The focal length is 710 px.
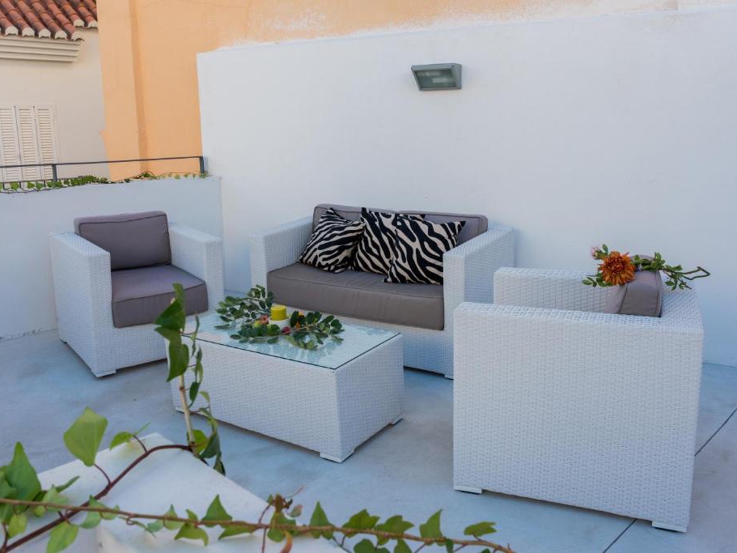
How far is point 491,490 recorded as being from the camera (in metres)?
2.80

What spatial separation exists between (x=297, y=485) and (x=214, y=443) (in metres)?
2.09

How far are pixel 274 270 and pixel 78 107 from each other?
6.31 m

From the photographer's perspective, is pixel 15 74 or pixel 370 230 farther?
pixel 15 74

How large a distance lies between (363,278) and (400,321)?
0.45 metres

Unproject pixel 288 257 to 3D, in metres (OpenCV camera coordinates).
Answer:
(-0.55, -0.13, 4.88)

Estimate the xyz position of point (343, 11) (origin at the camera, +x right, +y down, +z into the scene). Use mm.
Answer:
(-187, -1969, 5303)

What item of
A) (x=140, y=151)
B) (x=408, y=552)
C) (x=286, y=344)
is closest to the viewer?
(x=408, y=552)

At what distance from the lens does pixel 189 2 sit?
246 inches

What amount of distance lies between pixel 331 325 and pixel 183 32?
408cm

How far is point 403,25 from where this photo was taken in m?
5.01

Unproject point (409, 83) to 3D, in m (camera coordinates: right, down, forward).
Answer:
(0.29, -1.33, 4.95)

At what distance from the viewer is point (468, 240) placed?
4439mm

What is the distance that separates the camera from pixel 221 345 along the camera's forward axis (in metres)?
3.37

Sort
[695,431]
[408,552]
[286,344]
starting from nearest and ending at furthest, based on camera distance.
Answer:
[408,552], [695,431], [286,344]

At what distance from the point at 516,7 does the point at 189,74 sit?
3219mm

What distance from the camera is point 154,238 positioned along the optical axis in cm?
486

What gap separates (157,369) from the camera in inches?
171

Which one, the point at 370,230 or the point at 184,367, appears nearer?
the point at 184,367

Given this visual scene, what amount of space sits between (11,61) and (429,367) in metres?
7.45

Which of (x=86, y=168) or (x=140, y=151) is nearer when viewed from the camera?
(x=140, y=151)

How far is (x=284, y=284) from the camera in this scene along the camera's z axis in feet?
15.1

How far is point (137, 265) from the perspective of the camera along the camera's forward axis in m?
4.81
